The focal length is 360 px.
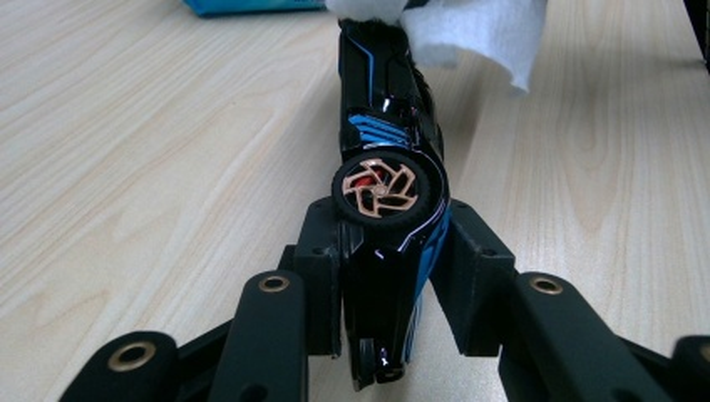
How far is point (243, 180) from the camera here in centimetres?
16.6

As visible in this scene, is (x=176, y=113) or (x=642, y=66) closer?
(x=176, y=113)

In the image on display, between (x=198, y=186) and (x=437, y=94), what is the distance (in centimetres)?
13.7

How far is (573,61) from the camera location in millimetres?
228

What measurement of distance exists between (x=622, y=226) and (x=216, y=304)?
0.17m

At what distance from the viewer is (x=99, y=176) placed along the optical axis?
16.7 cm

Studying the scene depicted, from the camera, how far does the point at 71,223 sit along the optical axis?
151 mm

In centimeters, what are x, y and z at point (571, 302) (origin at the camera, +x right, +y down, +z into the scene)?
(3.8, 1.8, 6.3)

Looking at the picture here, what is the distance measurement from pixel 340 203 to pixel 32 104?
226 mm

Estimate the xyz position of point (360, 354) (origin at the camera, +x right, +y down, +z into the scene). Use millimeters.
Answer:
(2, 33, 78)

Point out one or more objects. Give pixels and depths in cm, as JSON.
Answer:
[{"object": "copper-spoked wheel", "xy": [380, 191], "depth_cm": 6.8}, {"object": "black-and-blue toy car", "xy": [385, 158], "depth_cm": 7.2}]

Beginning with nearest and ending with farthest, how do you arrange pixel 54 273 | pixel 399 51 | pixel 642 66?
pixel 399 51, pixel 54 273, pixel 642 66

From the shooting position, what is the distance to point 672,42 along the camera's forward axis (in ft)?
0.79

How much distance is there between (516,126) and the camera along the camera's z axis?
0.622 feet

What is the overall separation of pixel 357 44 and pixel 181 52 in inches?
7.16

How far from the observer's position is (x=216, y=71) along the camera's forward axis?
21.9 cm

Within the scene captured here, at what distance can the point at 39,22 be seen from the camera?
0.837 ft

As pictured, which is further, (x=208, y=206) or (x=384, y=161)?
(x=208, y=206)
